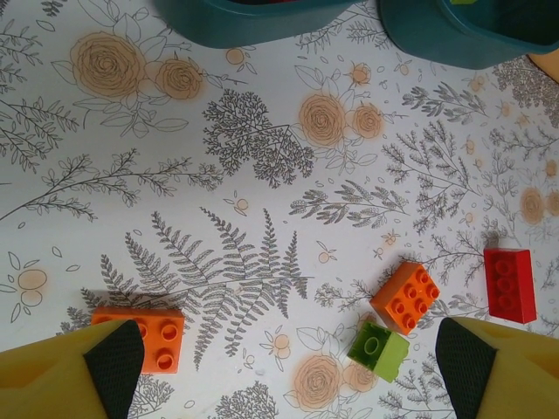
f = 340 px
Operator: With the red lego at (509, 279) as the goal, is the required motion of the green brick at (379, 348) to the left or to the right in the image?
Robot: right
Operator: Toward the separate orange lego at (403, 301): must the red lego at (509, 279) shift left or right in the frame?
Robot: left
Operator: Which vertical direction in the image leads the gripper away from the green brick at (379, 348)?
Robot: up
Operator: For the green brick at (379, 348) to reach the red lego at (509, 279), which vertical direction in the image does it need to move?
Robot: up
